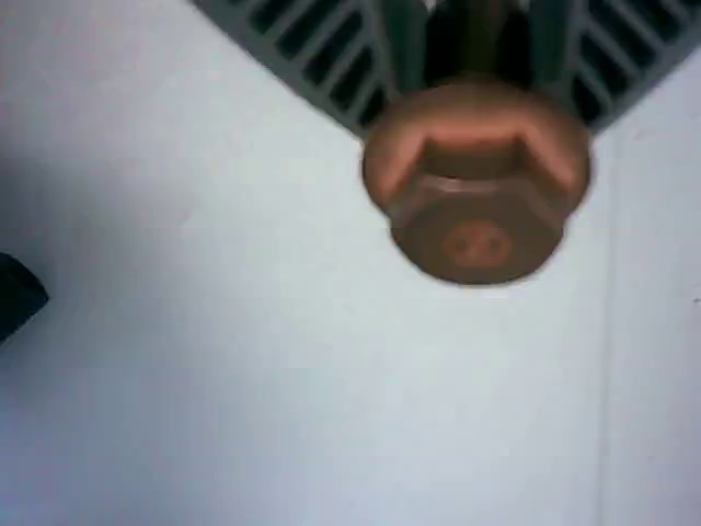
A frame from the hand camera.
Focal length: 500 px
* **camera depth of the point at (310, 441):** 288 mm.
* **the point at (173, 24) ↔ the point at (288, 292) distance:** 167 mm.
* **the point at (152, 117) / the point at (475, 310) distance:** 216 mm.
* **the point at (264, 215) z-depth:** 287 mm.
